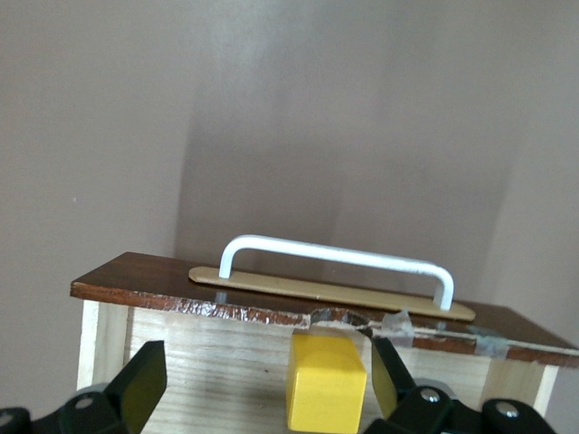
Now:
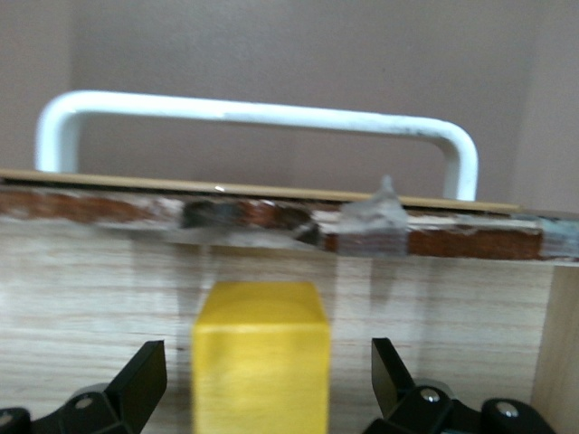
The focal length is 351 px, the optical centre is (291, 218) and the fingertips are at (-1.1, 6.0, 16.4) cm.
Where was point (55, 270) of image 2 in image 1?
[199, 319]
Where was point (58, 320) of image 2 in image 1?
[196, 348]
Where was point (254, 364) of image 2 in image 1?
[325, 389]
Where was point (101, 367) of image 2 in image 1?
[218, 378]
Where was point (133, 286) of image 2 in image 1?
[243, 331]
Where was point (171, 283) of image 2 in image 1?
[265, 332]
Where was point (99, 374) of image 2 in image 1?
[216, 382]
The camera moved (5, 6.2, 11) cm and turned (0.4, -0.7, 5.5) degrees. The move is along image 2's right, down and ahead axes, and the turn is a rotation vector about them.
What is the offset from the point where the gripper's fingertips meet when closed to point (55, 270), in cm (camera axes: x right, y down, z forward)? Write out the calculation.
Match in image 1: (199, 319)
Lens distortion: small
Corrected for the turn = (199, 319) rotated by (-0.4, 0.7, -5.5) degrees = (214, 330)
Parallax in x = 214 - 55 = 159 px
Pixels from centre = 214 - 291 = -77 px
Depth = (focal length * move right - pixels from centre * move ahead) / parallax = (351 * 5 - (-77) * 11) / 159 = (1755 - (-847)) / 159 = 2602 / 159 = 16.4 cm
Right of the camera ≈ -11.2 cm
Down from the camera ≈ 2.5 cm
From the fingertips = (right, down, depth) - fingertips = (-11.2, 2.5, 16.4) - (-1.1, 6.0, 16.4) = (-10.1, -3.5, 0.0) cm
Would the fingertips close on that exact spot? no
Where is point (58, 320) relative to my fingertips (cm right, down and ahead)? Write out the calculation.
Match in image 1: (196, 348)
Lens distortion: small
Corrected for the turn = (196, 348) rotated by (-0.4, 0.7, -5.5) degrees = (213, 359)
Parallax in x = 213 - 58 = 155 px
Pixels from centre = 213 - 291 = -78 px
Depth = (focal length * move right - pixels from centre * move ahead) / parallax = (351 * 5 - (-78) * 11) / 155 = (1755 - (-858)) / 155 = 2613 / 155 = 16.9 cm
Right of the camera ≈ -11.4 cm
Down from the camera ≈ 5.0 cm
From the fingertips = (right, down, depth) - fingertips = (-11.4, 5.0, 16.9) - (-1.1, 6.0, 16.4) = (-10.3, -1.0, 0.5) cm
Would the fingertips close on that exact spot? no
